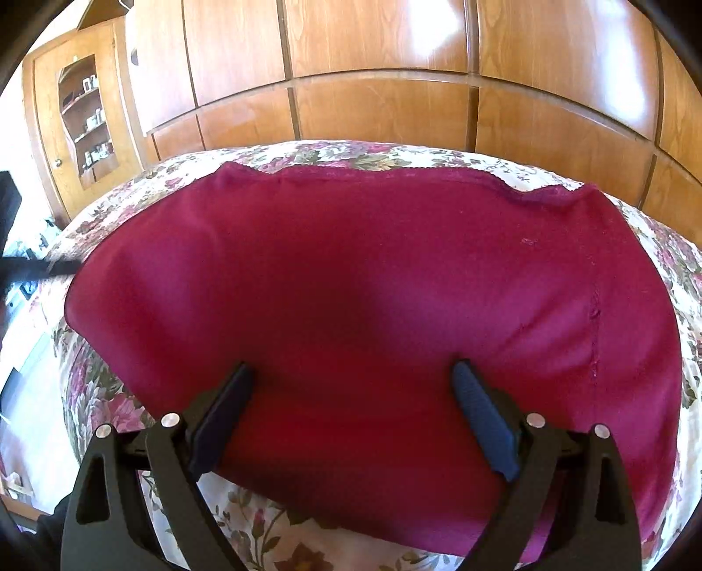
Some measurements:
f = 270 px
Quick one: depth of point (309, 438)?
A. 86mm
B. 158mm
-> A.
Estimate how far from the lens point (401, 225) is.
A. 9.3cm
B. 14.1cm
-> B.
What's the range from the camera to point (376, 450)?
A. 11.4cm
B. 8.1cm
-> B.
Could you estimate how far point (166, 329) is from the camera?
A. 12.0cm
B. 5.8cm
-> A.
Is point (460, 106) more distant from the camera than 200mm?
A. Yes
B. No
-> A.
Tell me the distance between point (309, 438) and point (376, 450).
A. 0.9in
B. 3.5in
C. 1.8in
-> A.
